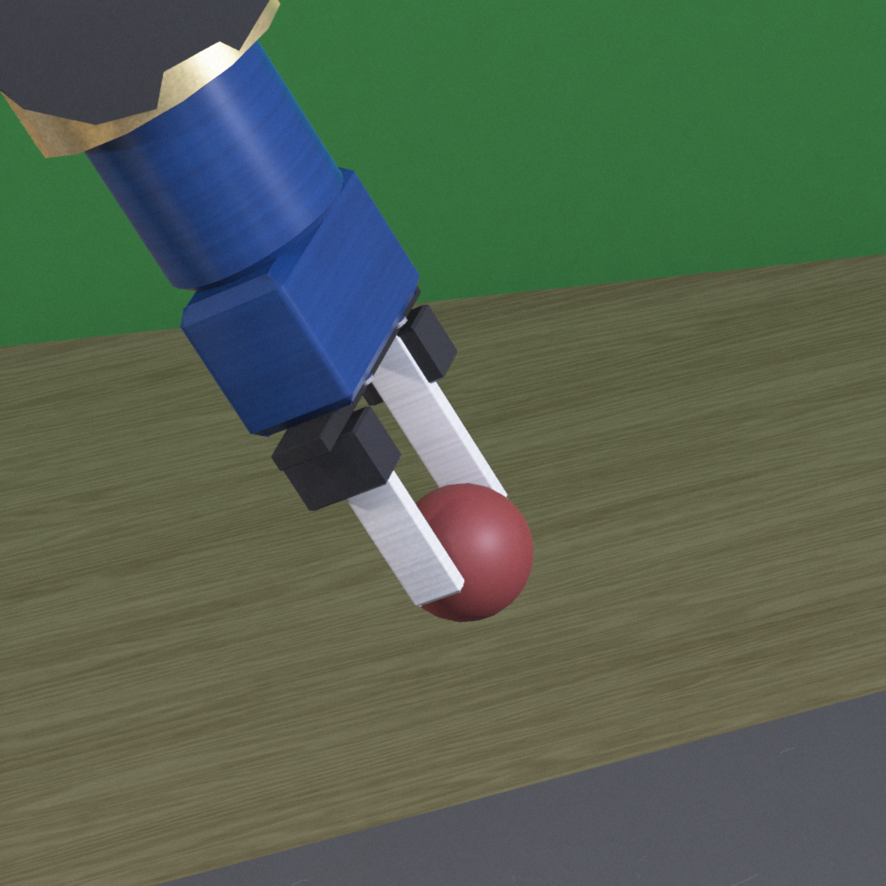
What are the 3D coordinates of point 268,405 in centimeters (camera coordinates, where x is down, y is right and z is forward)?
(-1.1, -5.2, 121.3)

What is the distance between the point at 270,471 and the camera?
143.38 inches

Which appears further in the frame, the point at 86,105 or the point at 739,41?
the point at 739,41

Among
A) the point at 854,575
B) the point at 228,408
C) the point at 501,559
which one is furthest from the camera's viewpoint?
the point at 228,408

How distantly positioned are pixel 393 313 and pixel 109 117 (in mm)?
123

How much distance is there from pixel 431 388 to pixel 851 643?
2152mm

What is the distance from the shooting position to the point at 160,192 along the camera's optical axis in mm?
1190

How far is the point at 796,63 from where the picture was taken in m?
3.887

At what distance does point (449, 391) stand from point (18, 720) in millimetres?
648

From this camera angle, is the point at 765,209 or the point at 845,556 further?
the point at 765,209

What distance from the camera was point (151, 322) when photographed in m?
3.875

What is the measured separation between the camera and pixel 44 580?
3.482m

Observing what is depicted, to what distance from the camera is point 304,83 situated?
3790 mm

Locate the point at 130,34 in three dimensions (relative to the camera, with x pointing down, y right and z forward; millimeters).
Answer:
(-114, -87, 1152)

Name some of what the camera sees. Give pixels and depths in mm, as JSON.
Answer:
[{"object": "ball", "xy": [478, 548], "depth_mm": 1247}]

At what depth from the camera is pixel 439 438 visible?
1.273 metres

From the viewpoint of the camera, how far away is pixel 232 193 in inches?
46.80

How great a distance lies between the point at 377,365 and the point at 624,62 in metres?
2.635
